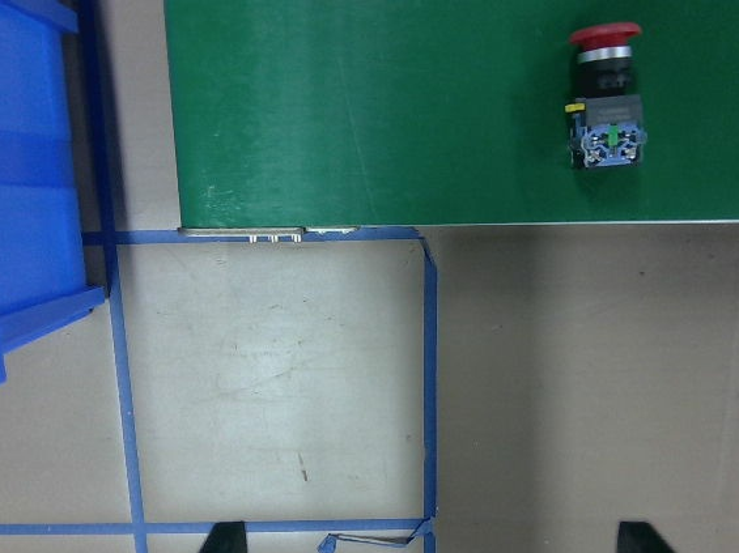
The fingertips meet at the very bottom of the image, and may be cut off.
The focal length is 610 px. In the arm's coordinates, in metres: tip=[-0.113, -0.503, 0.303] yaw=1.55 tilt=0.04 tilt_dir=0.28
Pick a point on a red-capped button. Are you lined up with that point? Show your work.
Red-capped button: pixel (615, 33)
Where the gripper would land: (404, 328)
Error right in the picture ≈ 0.119 m
Error up in the picture ≈ 0.183 m
Picture right, in the arm's axes = (cos(yaw), sin(yaw)) = (cos(1.55), sin(1.55)) = (0.021, 1.000)
Picture up, in the arm's axes = (-sin(yaw), cos(yaw)) = (-1.000, 0.021)
Move = error right * picture right + error up * picture up = 0.119 * (0.021, 1.000) + 0.183 * (-1.000, 0.021) = (-0.181, 0.123) m
New position = tip + move = (-0.113, -0.503) + (-0.181, 0.123) = (-0.294, -0.380) m
Distance to move = sqrt((-0.181)^2 + 0.123^2) = 0.219 m
Lined up (within 0.02 m)? 0.219 >= 0.02, so no
